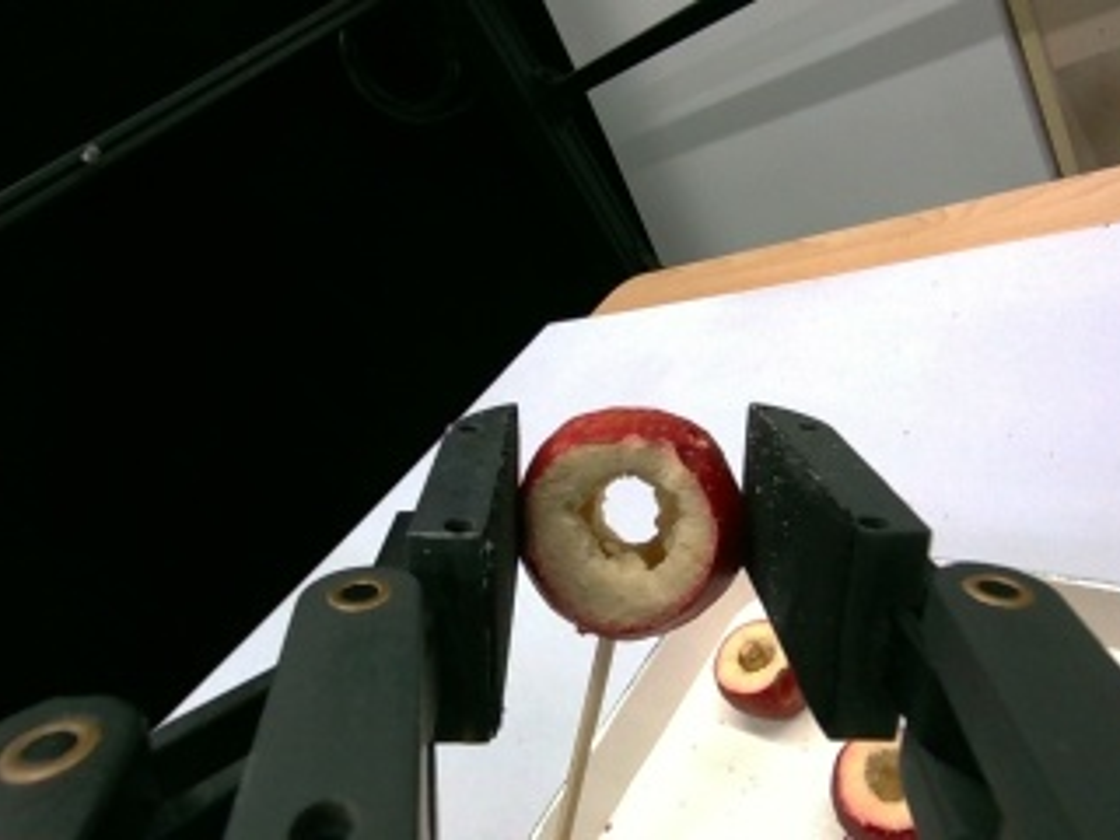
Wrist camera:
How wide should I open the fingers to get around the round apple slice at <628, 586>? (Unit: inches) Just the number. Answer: 1.0
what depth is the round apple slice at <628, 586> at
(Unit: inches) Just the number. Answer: 3.3
